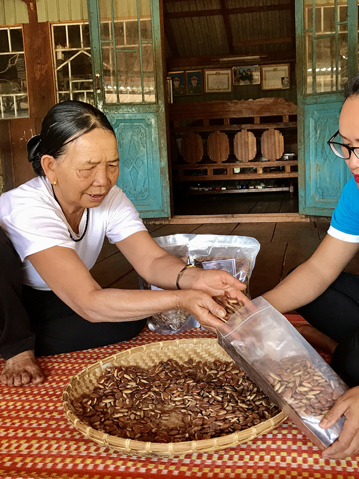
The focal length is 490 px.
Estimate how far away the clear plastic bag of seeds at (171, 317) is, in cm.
188.4
